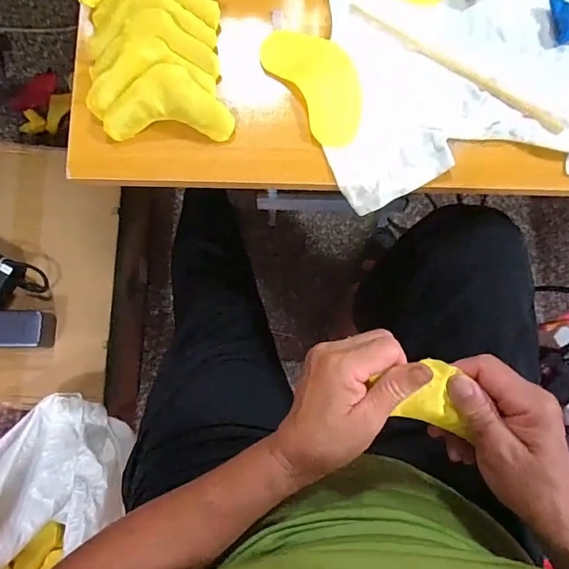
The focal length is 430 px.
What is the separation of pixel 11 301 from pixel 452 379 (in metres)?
0.625

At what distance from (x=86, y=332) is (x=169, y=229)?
21.8cm

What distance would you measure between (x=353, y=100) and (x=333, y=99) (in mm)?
18

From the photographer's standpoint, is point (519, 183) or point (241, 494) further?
point (519, 183)

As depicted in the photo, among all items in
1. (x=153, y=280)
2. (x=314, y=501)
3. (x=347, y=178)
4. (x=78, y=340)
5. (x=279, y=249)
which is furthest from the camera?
(x=279, y=249)

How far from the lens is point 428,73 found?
40.0cm

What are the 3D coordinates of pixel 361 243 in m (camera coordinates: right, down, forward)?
(0.159, -0.085, 0.883)

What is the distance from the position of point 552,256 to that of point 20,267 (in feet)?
3.269

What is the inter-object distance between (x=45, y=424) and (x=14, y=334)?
13.9cm

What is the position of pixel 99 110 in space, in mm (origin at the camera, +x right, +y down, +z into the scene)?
(-159, -149, 366)

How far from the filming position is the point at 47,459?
0.594 metres

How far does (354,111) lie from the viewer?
1.274 feet

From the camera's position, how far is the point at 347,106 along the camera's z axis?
389 millimetres

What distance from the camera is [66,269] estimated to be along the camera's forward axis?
67.8cm

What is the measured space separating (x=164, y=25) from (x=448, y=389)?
36.7 centimetres

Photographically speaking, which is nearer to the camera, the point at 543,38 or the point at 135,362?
the point at 543,38

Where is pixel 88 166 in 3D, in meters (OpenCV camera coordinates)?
(-0.170, -0.103, 0.373)

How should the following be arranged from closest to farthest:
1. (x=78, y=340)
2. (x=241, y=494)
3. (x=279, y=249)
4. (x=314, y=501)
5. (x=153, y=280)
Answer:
(x=241, y=494) → (x=314, y=501) → (x=78, y=340) → (x=153, y=280) → (x=279, y=249)

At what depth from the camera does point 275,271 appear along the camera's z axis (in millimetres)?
848

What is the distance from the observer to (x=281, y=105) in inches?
15.29

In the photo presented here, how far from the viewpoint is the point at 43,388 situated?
24.95 inches

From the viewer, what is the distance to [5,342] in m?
0.620

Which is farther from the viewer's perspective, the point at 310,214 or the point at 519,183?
the point at 310,214
